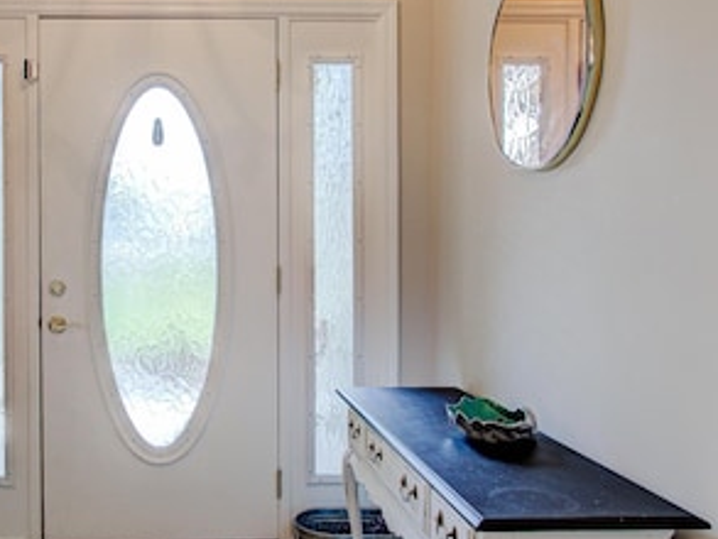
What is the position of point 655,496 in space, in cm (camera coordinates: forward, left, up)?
(175, -59, -47)

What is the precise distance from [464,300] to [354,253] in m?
0.49

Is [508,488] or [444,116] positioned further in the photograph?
[444,116]

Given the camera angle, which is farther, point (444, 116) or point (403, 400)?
point (444, 116)

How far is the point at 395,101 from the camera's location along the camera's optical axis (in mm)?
3071

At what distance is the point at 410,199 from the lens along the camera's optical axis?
312cm

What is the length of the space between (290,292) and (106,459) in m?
0.97

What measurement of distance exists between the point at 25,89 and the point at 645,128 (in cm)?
215

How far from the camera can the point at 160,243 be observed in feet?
9.64

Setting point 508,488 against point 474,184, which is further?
point 474,184

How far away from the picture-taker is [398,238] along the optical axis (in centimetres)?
309

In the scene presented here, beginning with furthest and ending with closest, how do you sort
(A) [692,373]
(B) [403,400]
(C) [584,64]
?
1. (B) [403,400]
2. (C) [584,64]
3. (A) [692,373]

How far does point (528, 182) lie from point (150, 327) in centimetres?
151

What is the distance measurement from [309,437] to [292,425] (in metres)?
0.09

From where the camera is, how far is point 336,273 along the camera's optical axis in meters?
3.09

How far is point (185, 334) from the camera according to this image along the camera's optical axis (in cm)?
296

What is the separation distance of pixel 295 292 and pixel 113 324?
28.6 inches

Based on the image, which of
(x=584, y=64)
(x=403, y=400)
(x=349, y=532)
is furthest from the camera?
(x=349, y=532)

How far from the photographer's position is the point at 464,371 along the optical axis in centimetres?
284

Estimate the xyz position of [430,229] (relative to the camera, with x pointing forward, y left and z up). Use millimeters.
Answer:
(3146, -260, 162)

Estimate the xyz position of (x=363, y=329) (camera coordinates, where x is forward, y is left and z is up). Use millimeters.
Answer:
(3101, -2, -236)

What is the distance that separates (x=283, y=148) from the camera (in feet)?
9.82

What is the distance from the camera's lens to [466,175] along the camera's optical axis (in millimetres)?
2792
